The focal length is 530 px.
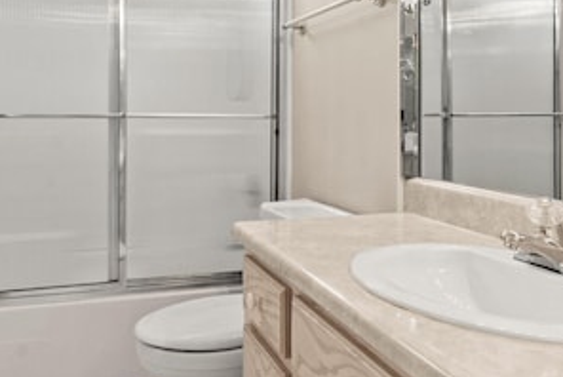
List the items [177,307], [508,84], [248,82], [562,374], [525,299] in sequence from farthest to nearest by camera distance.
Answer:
[248,82], [177,307], [508,84], [525,299], [562,374]

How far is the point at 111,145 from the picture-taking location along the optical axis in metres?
2.21

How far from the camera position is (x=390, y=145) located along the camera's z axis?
167 centimetres

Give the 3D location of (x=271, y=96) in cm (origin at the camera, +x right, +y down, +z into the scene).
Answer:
(-6, -45, 247)

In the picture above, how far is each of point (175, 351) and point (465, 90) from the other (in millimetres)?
1150

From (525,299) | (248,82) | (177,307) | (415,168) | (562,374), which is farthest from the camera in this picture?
(248,82)

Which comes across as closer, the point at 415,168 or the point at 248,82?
the point at 415,168

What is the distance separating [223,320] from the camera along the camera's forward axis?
6.22 feet

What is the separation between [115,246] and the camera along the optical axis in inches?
89.4

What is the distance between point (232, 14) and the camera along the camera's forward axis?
7.70ft

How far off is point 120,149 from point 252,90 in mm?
663

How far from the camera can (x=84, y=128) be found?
7.09ft

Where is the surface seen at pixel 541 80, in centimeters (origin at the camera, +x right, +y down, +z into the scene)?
(58, -25, 121)

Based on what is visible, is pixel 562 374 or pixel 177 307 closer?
pixel 562 374

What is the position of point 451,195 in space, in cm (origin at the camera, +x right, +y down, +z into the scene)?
(44, 1, 143)

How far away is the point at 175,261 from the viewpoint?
7.83 ft

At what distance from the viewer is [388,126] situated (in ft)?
5.49

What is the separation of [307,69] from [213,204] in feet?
2.45

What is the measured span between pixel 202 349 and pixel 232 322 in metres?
0.21

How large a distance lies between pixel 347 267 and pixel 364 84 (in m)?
0.97

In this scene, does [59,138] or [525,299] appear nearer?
[525,299]

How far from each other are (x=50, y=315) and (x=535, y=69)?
195 cm

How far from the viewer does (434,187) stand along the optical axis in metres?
1.49
